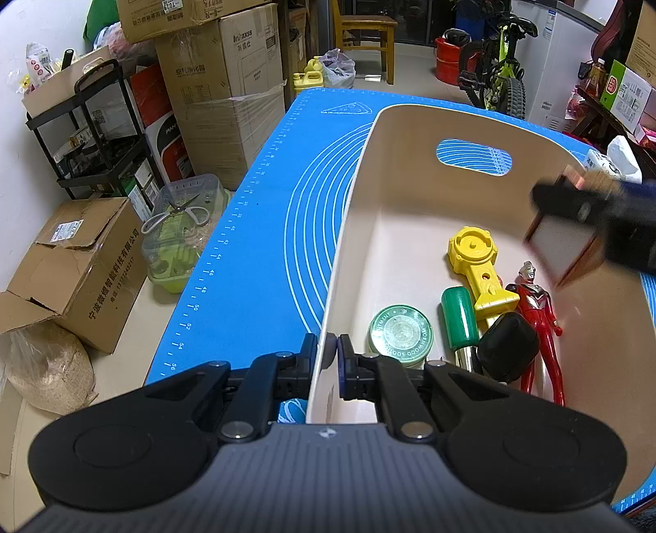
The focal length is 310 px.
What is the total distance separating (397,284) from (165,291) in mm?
749

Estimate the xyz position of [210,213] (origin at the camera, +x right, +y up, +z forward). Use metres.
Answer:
(-0.310, 0.143, 0.750)

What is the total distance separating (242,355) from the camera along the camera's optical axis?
0.231m

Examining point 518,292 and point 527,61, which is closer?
point 518,292

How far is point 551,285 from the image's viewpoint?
23.9cm

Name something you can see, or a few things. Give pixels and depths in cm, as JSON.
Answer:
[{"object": "black shelf", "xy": [94, 135], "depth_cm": 56.3}, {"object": "green round tin", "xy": [400, 334], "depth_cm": 21.5}, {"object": "blue mat", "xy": [263, 246], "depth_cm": 29.9}, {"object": "bicycle", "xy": [496, 74], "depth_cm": 76.4}, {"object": "red figurine", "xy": [537, 312], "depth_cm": 21.4}, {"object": "beige bin", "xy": [410, 176], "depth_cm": 29.2}]

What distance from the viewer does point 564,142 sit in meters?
0.452

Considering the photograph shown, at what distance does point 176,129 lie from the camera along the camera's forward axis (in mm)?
887

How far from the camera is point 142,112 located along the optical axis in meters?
0.723

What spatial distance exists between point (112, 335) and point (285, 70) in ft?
3.697

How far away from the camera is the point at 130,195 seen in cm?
78.1

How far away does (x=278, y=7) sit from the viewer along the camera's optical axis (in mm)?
812

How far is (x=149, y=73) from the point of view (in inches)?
26.67

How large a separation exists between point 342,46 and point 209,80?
1.201 meters

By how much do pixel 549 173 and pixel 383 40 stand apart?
182.6cm

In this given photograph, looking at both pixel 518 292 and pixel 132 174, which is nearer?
pixel 518 292

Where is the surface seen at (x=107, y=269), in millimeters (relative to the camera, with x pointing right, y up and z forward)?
(-579, -2, 648)

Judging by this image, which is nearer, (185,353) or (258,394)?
(258,394)
